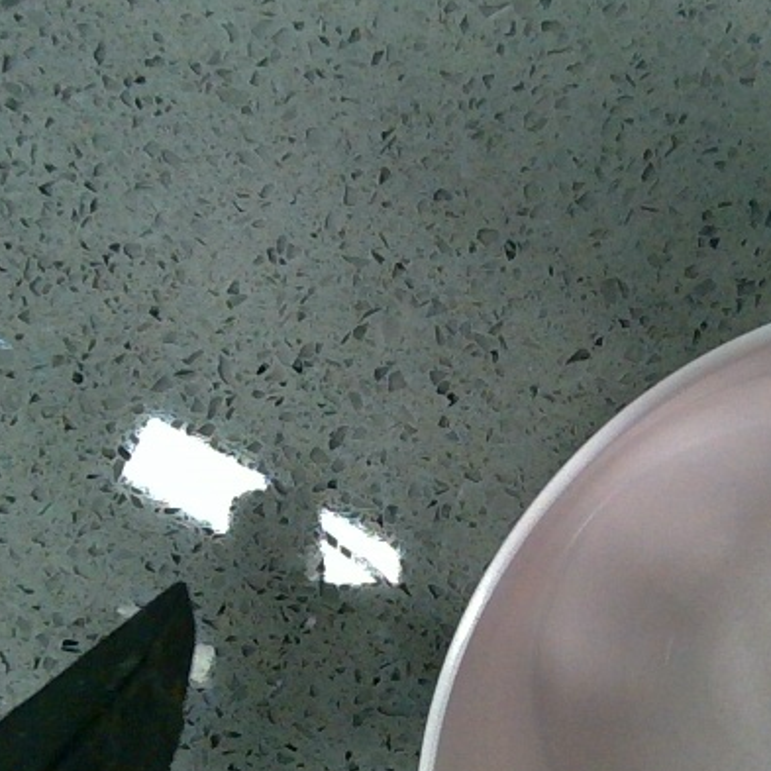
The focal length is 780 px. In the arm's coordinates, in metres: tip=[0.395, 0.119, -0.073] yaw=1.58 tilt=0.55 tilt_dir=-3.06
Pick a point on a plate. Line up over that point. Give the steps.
Plate: at (628, 732)
Where the gripper would land: (484, 604)
Gap right in the image ≈ 0.025 m
Gap up in the image ≈ -0.025 m
Image right, in the arm's axes = (cos(yaw), sin(yaw)) = (cos(1.58), sin(1.58)) = (-0.009, 1.000)
Image up, in the arm's axes = (-sin(yaw), cos(yaw)) = (-1.000, -0.009)
Move = gap right · image right + gap up · image up = 0.025 · (-0.009, 1.000) + (-0.025) · (-1.000, -0.009) = (0.025, 0.025) m
Target = tip + move = (0.395, 0.119) + (0.025, 0.025) = (0.420, 0.144) m
Length of the move = √(0.025² + 0.025²) = 0.035 m
Lined up before the move (within 0.02 m)? 0.035 ≥ 0.02, so no
